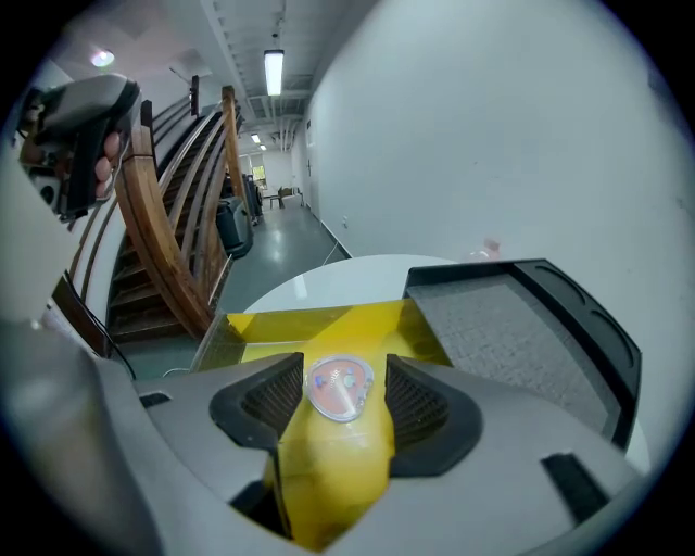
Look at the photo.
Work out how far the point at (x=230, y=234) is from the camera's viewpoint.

~5.1 feet

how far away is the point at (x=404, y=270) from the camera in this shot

~0.9 feet

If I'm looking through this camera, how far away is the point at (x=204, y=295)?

~3.2 feet

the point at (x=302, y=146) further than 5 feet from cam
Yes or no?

yes

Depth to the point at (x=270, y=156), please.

~11.4 feet

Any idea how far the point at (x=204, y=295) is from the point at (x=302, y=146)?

~11.9 feet

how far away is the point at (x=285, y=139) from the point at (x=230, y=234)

~11.7 feet

